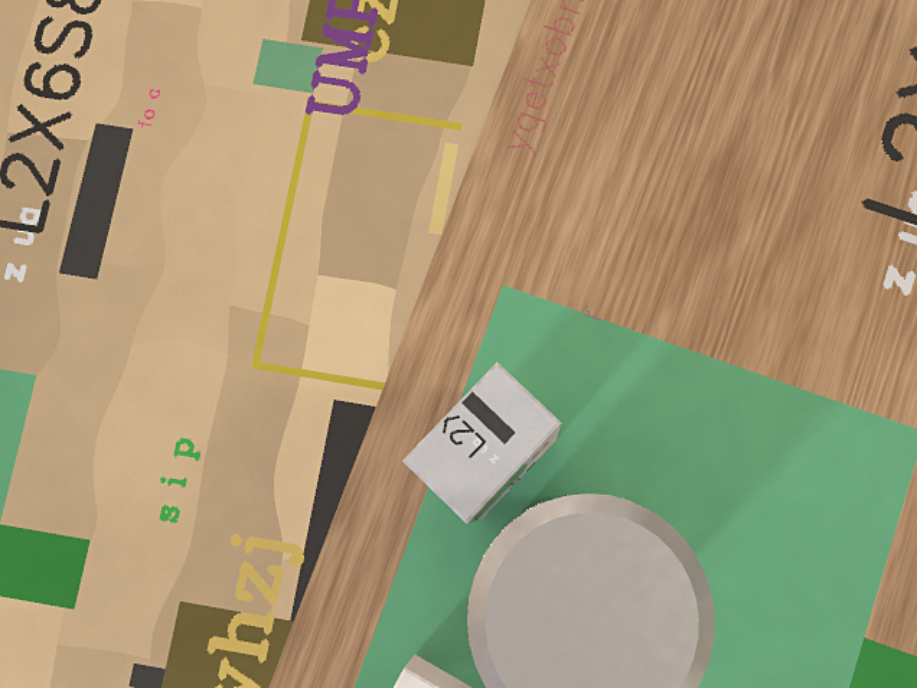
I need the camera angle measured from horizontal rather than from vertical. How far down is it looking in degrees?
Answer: 80 deg
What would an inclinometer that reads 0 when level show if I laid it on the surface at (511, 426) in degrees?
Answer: 0 deg
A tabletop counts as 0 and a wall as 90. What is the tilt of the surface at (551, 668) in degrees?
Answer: 0 deg
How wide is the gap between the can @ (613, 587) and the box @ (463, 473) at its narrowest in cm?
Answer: 0.9 cm
